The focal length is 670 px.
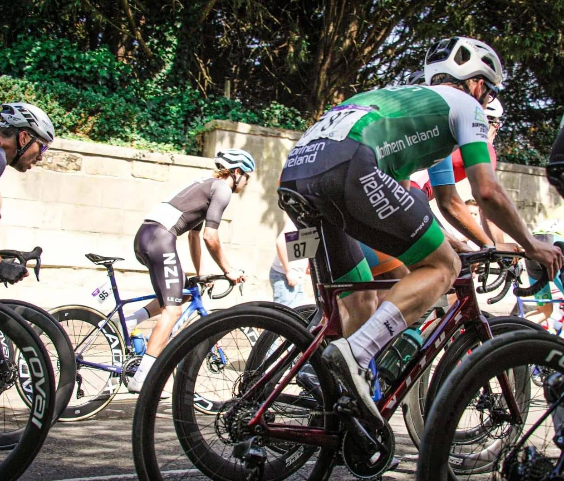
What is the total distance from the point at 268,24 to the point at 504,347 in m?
10.6

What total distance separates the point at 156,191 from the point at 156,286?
13.2ft

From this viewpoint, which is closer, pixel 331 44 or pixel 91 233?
pixel 91 233

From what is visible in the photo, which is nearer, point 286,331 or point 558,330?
point 286,331

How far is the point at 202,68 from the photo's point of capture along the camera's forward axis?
11849 millimetres

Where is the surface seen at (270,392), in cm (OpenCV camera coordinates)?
(-5, 67, 293)

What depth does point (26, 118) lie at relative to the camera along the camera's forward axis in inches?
170

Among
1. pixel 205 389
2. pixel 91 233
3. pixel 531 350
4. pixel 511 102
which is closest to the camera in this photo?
pixel 531 350

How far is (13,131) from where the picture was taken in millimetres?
4354

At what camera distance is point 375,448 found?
2.84 metres

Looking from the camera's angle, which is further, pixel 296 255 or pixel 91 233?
pixel 91 233

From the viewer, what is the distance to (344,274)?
3162 millimetres

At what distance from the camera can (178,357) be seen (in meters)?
2.75

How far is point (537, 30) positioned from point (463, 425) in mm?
10403

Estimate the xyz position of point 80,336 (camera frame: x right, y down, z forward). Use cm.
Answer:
(-162, 77, 536)

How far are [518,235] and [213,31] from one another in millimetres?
10420

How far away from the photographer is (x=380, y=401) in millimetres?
3055

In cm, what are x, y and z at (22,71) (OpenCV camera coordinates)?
(-398, -260, 1022)

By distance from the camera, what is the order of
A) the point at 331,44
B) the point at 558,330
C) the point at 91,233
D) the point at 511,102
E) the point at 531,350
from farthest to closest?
the point at 511,102 > the point at 331,44 > the point at 91,233 > the point at 558,330 > the point at 531,350

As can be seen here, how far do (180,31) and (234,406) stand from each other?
983 cm

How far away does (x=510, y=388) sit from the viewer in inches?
116

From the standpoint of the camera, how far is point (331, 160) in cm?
292

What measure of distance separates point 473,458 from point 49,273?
701 centimetres
